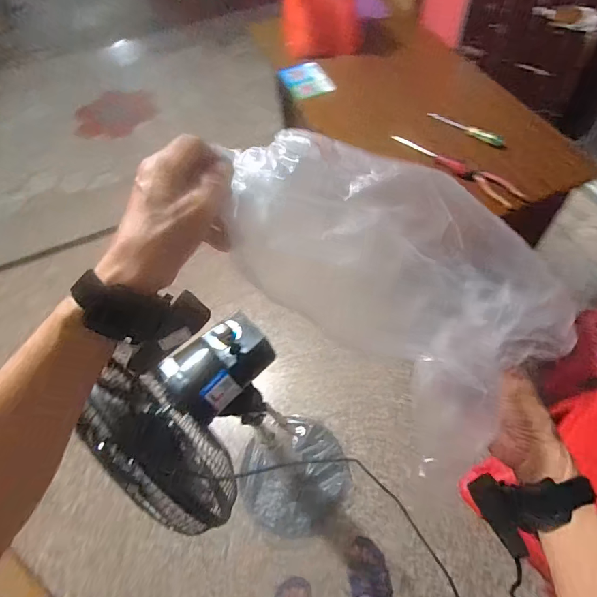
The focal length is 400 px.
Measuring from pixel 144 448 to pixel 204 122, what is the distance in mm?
1711

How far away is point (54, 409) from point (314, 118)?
3.286ft

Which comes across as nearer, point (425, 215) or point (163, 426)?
point (425, 215)

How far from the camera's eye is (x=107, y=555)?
1.289 meters

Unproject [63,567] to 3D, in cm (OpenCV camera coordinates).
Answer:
(-65.8, 75.2, 128.3)

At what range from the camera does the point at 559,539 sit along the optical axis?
1.182 feet

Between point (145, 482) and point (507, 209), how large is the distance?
85.7 cm

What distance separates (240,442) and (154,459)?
2.732 feet

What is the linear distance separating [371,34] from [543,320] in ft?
4.127

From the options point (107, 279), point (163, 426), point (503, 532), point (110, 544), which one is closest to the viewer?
point (107, 279)

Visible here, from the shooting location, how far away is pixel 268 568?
48.53 inches

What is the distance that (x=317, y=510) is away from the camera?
1.268 metres

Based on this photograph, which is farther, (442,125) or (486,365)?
(442,125)

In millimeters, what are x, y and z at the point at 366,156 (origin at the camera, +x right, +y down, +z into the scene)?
(77, -159, 430)

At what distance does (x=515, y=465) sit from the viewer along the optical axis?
1.303 ft

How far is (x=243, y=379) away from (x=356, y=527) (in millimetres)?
869

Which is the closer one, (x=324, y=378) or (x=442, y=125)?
(x=442, y=125)

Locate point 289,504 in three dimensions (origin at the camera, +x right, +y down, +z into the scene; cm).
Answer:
(-1.8, 60.4, 126.6)

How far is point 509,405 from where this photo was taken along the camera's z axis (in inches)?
15.49

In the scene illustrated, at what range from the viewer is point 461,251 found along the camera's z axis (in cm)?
42.6

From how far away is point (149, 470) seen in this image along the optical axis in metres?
0.611

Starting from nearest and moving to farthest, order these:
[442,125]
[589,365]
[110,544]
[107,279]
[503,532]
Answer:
[107,279] → [503,532] → [442,125] → [589,365] → [110,544]

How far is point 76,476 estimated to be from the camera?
4.645 ft
